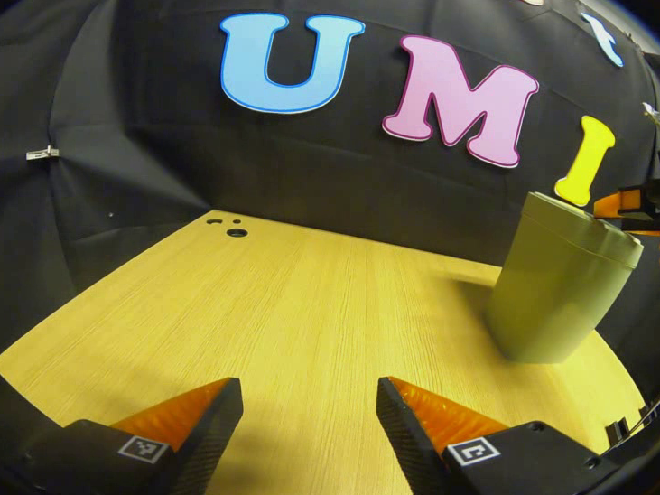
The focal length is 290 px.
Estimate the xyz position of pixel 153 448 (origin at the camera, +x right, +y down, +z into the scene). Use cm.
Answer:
(-5.7, 7.6, 6.0)

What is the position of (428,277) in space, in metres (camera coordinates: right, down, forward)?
(0.241, 0.082, 0.673)

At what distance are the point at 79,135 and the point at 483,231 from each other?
3.674 feet

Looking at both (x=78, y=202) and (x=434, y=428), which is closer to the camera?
(x=434, y=428)

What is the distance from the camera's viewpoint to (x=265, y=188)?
2.357ft

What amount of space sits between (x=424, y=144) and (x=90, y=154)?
854mm

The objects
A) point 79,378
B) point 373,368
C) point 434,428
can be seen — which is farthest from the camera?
point 373,368

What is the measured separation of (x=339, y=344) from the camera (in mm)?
406

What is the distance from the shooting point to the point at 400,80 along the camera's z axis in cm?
53.7

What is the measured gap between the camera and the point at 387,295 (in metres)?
0.563

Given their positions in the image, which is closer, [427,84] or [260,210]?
[427,84]

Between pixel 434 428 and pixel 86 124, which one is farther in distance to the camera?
pixel 86 124

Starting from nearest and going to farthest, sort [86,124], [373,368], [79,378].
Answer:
[79,378] → [373,368] → [86,124]

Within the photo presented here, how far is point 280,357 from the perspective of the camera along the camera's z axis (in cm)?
35.7

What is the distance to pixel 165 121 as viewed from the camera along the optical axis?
59.7 centimetres

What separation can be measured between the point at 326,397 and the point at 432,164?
590 millimetres

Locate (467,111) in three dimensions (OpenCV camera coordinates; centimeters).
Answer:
(32.1, -35.4, 54.4)

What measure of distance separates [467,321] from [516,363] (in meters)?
0.148

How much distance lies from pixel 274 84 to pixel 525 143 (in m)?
0.620

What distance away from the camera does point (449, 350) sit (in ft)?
1.402

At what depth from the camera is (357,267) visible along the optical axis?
65.4 cm

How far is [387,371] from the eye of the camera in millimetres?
365

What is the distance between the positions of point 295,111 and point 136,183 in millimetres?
483
